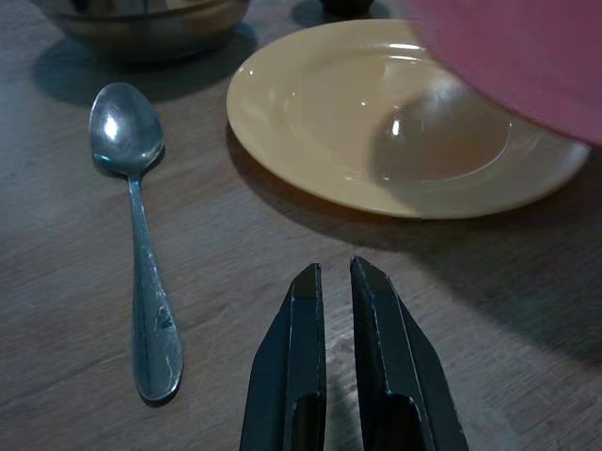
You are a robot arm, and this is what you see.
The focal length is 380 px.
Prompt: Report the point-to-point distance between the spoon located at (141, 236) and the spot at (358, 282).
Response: 11.0 centimeters

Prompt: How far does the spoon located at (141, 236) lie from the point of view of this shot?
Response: 16.4 centimeters

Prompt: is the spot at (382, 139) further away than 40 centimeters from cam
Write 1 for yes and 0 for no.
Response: 0

